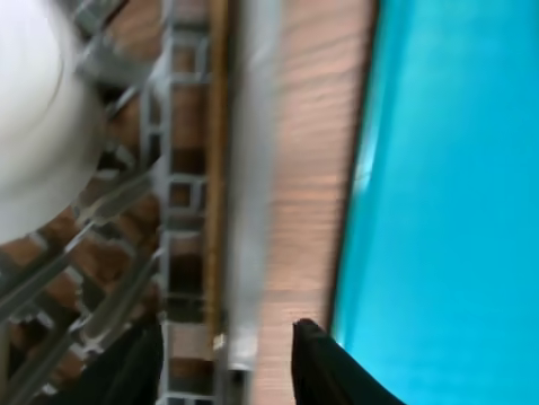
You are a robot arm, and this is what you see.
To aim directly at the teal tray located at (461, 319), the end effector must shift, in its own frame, down.
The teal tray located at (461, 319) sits 8.3 in from the gripper's fingertips.
